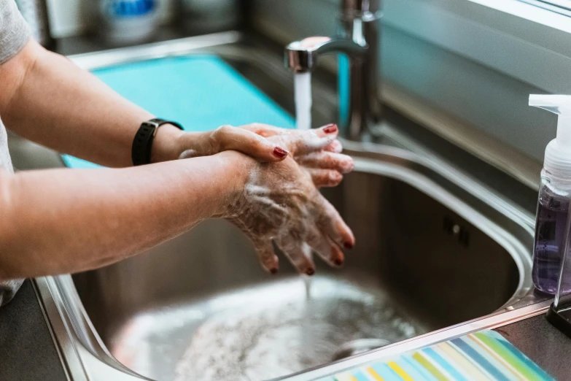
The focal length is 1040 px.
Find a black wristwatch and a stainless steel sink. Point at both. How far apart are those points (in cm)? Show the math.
Black wristwatch: pixel (146, 140), depth ≈ 93.9 cm
Stainless steel sink: pixel (296, 313), depth ≈ 106.8 cm
Gap in the image plane ≈ 22.0 cm
Depth gap = 106.8 − 93.9 = 12.9 cm
Straight-line distance = √(gap in the image plane² + depth gap²) = √(22.0² + 12.9²) = 25.5 cm
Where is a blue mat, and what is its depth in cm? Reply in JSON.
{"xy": [192, 95], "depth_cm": 124.3}
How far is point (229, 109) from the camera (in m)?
1.20
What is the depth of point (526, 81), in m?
0.98
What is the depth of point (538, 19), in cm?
96.1
